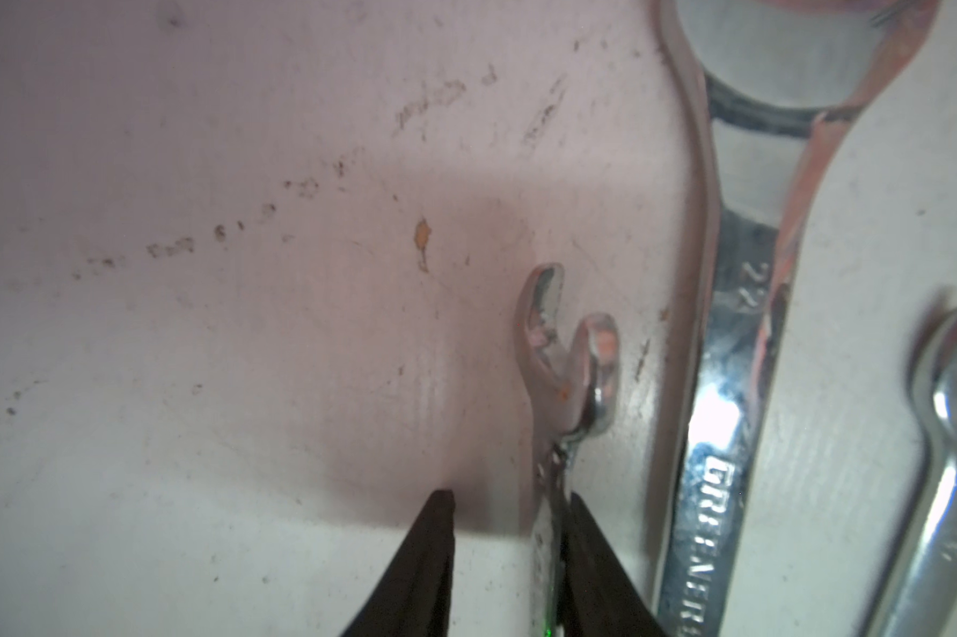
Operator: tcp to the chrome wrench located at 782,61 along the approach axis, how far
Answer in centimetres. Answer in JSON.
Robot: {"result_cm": 1.6}
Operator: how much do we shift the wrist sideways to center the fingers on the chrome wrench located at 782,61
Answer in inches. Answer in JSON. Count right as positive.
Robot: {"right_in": 2.0}
